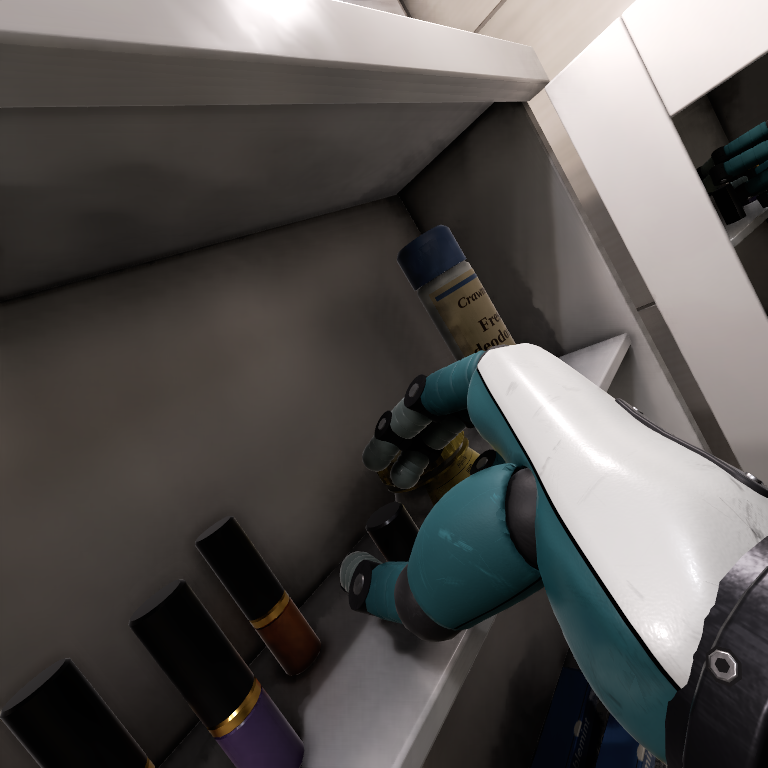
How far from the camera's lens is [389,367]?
1.135 feet

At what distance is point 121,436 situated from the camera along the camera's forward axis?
8.42 inches

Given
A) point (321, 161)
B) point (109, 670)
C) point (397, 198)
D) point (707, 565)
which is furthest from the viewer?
point (397, 198)

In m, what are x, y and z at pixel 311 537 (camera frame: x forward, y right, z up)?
(0.262, -0.044, -0.094)

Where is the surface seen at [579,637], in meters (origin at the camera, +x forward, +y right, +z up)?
(0.074, 0.034, -0.044)

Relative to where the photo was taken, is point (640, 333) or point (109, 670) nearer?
point (109, 670)

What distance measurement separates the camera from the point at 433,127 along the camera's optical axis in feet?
1.02

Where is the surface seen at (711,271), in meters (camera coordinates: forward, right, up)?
(0.299, 0.229, 0.078)

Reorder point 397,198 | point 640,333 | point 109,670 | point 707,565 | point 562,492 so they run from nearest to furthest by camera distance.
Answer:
1. point 707,565
2. point 562,492
3. point 109,670
4. point 640,333
5. point 397,198

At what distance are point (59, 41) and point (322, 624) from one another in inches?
9.21

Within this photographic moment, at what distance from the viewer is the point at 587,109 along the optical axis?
11.86 inches

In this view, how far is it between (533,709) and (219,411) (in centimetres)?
33.3

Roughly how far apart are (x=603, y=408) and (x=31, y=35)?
0.484 ft

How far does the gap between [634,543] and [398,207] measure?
0.40 meters

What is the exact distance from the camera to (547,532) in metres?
0.08

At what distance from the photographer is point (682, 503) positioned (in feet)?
0.22

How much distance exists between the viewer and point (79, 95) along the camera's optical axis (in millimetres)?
108

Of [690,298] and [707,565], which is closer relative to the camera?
[707,565]

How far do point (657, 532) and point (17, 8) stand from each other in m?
0.16

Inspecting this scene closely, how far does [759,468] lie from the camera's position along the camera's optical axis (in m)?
0.34

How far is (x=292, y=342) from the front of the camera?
0.29 m

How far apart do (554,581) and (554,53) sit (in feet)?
2.05

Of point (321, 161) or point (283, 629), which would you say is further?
point (321, 161)
